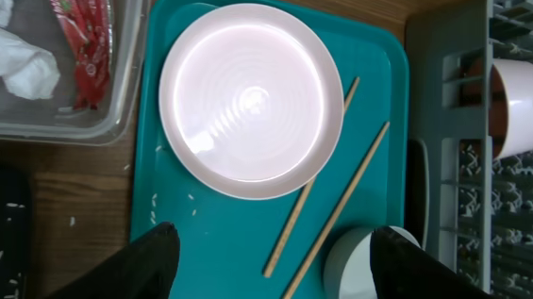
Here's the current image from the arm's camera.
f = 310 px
Input: Horizontal and vertical move so the jaws point at the white napkin at <9, 58>?
Output: 6.6 inches left, 1.1 inches up.
Input: would 3 inches of forward travel leave the gripper short of the teal tray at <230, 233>
Write 1 for yes and 0 for no.
Output: 1
Input: How far must the arm move sideways so the gripper is aligned with the teal tray?
Output: 1.7 inches left.
Input: How far ahead of your fingertips is the white napkin at <9, 58>, counting only the way the gripper faces?
Output: ~4.7 inches.
